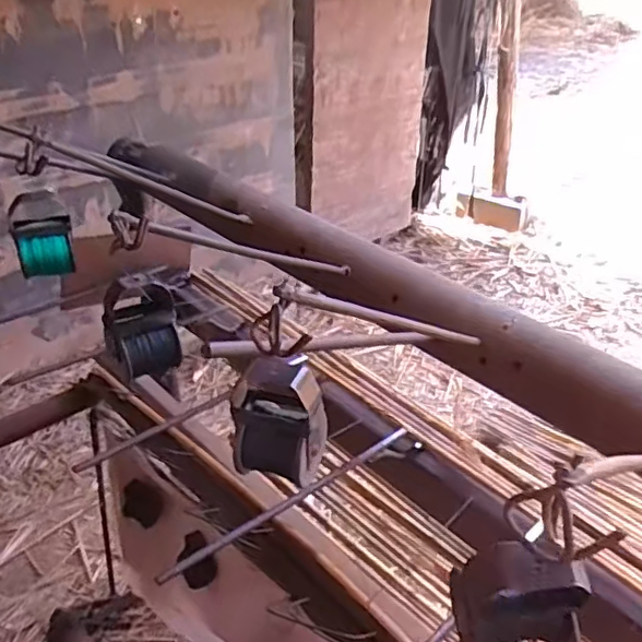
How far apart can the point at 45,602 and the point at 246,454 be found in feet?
4.936

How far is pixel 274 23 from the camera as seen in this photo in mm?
2410

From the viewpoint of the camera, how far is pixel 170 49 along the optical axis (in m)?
2.140

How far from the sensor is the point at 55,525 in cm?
176.2

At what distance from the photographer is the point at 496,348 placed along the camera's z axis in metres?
0.551

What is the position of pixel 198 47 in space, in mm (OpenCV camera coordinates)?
(-429, -955, 2202)

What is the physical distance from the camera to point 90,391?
1061 millimetres

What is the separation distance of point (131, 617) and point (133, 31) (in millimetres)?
1735

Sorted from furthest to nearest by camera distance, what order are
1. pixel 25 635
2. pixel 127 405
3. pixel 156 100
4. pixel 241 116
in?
pixel 241 116
pixel 156 100
pixel 25 635
pixel 127 405

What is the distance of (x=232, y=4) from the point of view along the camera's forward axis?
2244 millimetres

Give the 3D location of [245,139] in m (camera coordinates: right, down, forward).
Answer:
(-0.286, -0.686, 2.381)

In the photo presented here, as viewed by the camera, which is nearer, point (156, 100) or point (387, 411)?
point (387, 411)

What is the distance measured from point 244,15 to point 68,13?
0.643m

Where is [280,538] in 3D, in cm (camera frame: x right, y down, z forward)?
(-4.8, 25.8, 74.6)

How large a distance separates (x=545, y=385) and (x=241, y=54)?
2.146m

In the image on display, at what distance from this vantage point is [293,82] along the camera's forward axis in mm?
2590

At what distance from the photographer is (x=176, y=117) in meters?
2.238

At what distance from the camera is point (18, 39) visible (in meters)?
1.866

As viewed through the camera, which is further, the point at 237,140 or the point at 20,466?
the point at 237,140

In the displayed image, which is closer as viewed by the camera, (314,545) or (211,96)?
(314,545)

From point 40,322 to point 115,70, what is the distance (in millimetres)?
882

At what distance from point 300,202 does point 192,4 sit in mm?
913

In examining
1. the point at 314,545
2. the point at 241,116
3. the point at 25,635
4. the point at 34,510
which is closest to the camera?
the point at 314,545
